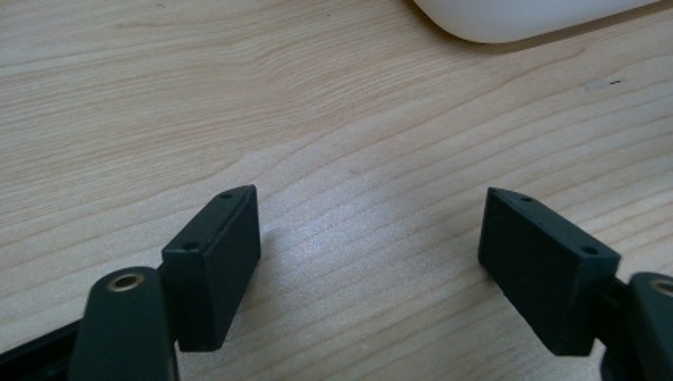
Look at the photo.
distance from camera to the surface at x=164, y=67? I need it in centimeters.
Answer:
14.5 centimeters
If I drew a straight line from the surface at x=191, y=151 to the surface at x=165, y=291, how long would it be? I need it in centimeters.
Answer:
7.5 centimeters
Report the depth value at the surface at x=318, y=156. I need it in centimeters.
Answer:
12.5 centimeters
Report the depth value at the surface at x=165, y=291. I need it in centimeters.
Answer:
6.2 centimeters
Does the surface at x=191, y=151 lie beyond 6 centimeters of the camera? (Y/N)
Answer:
Y
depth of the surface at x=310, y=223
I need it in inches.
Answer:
4.4 inches
